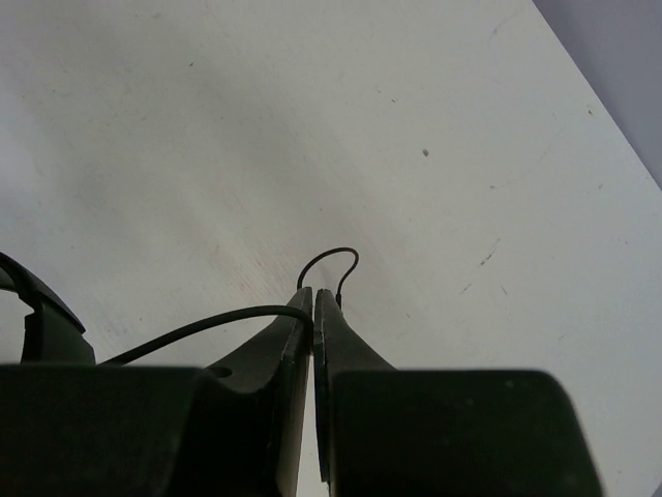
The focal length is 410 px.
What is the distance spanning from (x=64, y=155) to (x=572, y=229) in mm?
451

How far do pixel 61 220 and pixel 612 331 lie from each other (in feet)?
1.618

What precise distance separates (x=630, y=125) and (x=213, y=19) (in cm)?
43.2

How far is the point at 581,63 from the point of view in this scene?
1.410ft

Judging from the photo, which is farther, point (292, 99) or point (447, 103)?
point (447, 103)

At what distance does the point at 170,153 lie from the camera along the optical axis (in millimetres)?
314

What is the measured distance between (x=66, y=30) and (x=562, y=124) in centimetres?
45.6

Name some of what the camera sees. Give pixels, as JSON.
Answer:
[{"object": "thin black cord", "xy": [186, 331]}]

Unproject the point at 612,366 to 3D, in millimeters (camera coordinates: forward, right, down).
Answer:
(388, 273, 108)

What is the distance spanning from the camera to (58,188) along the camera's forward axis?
29.1 centimetres

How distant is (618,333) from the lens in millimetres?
395

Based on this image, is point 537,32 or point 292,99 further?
point 537,32

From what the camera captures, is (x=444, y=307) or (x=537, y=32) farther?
(x=537, y=32)

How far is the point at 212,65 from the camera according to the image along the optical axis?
332 mm

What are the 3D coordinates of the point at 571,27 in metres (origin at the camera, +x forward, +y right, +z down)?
(0.418, 0.251, -0.237)

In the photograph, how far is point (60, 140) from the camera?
296 mm

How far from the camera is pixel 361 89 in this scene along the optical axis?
363mm

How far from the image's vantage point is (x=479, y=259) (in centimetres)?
36.8
